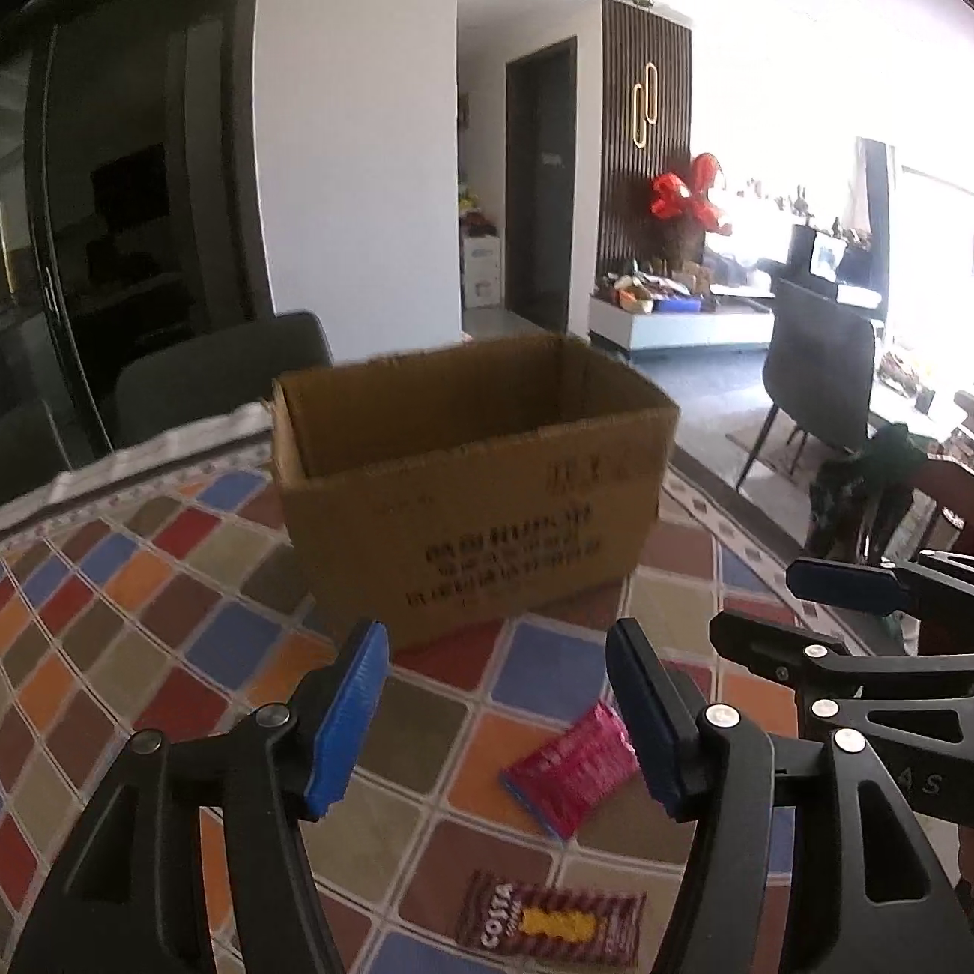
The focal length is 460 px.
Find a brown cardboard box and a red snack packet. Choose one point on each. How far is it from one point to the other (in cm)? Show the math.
Brown cardboard box: at (458, 485), depth ≈ 22.4 cm
Red snack packet: at (558, 782), depth ≈ 21.7 cm
Gap in the image plane ≈ 16.8 cm
Depth gap = 22.4 - 21.7 = 0.7 cm
Total distance = sqrt(gap in the image plane^2 + depth gap^2) = sqrt(16.8^2 + 0.7^2) = 16.8 cm
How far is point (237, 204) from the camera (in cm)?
91.4
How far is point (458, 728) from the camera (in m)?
0.257
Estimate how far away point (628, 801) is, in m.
0.217
